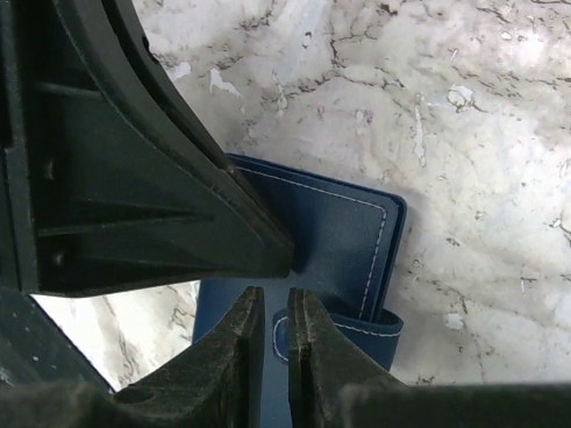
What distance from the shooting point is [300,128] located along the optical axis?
0.191 m

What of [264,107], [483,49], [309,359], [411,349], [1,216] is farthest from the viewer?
[264,107]

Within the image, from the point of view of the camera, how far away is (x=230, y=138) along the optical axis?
0.690 feet

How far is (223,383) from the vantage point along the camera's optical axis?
0.078 metres

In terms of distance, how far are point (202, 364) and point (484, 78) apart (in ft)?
0.398

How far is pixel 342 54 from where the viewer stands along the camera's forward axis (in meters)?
0.179

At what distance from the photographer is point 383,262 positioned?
168 millimetres

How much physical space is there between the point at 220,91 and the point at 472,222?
0.374ft

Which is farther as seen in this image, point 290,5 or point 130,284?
point 290,5

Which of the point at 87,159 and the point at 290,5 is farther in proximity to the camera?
the point at 290,5

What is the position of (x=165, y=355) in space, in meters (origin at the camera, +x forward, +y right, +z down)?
(0.246, -0.059, 0.069)

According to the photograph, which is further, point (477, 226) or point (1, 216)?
point (477, 226)

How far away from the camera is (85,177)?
140 mm

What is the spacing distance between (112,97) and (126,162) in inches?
0.92

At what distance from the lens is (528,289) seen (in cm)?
15.2

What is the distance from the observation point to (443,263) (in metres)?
0.166

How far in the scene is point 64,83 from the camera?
4.71 inches

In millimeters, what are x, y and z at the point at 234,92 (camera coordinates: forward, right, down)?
(207, -20, -49)

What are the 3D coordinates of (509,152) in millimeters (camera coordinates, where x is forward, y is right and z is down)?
(152, 68, -19)

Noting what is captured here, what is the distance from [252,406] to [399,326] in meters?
0.077

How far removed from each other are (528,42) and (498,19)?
1.2 cm

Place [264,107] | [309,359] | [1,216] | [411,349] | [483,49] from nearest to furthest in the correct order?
[309,359]
[1,216]
[483,49]
[411,349]
[264,107]

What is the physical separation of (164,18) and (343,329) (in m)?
0.154
